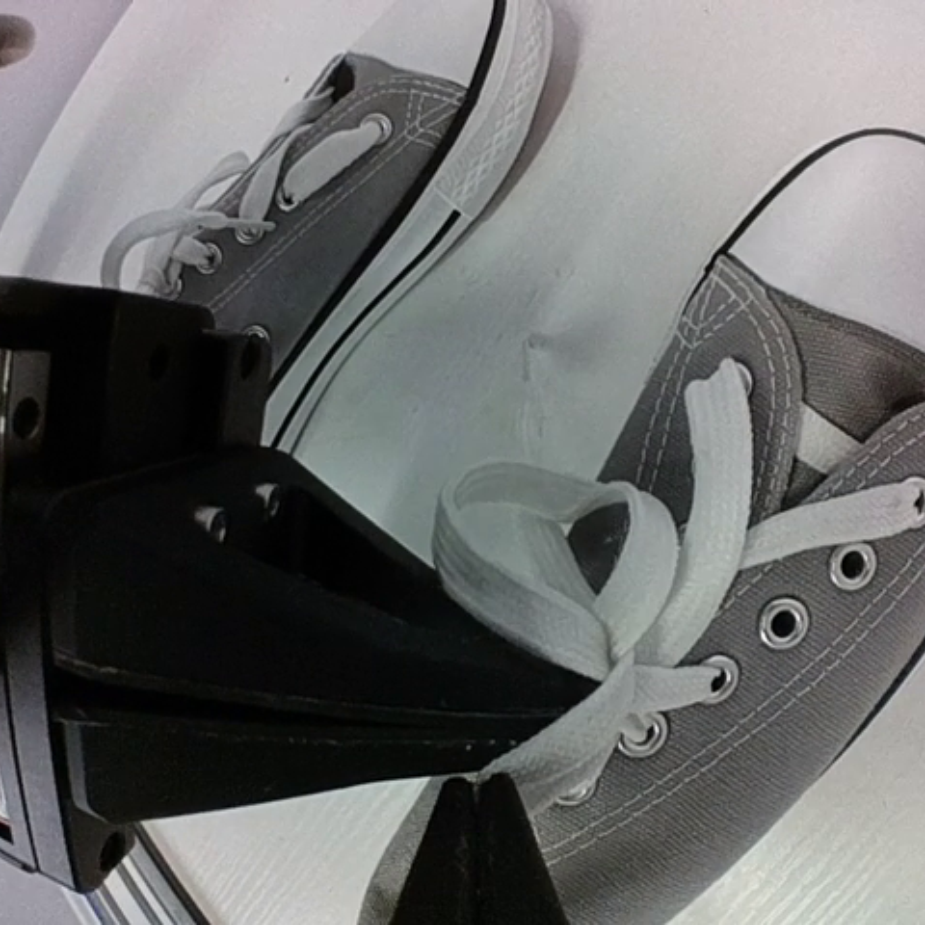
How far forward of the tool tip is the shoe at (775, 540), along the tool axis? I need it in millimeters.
28 mm.
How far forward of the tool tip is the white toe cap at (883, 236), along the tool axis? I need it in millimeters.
57 mm.
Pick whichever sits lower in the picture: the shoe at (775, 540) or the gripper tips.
The gripper tips.
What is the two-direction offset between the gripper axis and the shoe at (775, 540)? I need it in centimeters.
Right by 4.8 cm, then up by 2.9 cm.
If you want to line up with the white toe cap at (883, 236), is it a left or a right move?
Right.
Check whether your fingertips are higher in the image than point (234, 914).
Yes.
